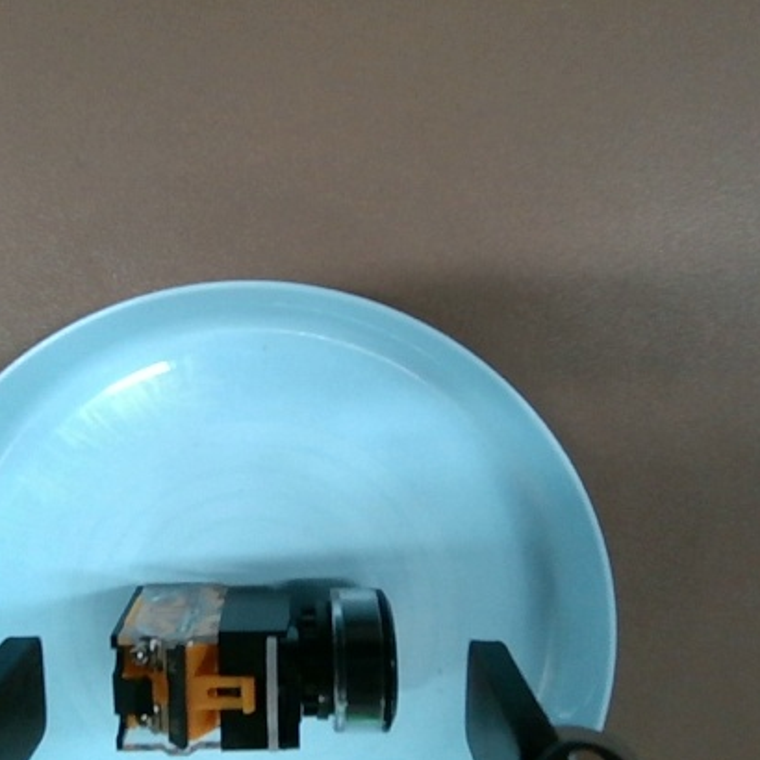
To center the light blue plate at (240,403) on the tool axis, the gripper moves 0.006 m to the left and 0.061 m up.
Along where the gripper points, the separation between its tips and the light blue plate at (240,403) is 0.029 m.
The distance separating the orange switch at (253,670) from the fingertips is 0.002 m.
